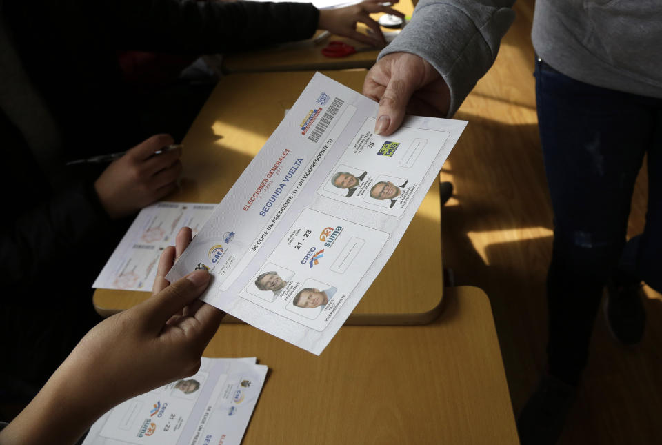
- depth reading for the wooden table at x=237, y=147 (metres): 0.896
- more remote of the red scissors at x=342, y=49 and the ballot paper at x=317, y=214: red scissors
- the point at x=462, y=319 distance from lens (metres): 0.677
